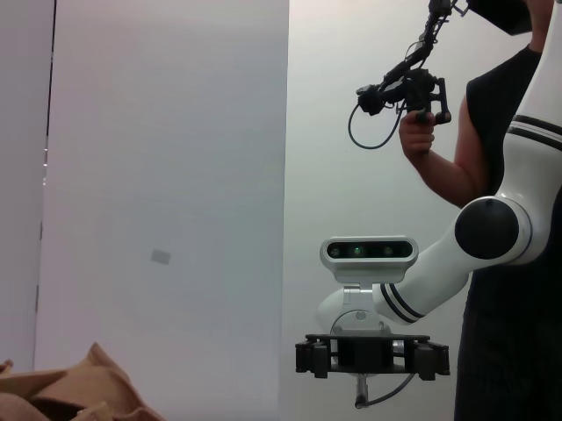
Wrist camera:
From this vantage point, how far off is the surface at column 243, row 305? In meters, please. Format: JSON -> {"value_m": 0.875}
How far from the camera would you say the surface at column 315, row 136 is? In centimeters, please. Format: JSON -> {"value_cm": 173.4}
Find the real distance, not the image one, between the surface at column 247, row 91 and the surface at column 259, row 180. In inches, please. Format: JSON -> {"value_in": 6.0}
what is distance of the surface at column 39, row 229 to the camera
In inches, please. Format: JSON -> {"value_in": 34.9}
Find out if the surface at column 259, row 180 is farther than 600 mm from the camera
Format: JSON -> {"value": true}
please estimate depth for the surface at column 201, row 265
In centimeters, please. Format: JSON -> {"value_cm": 88.3}
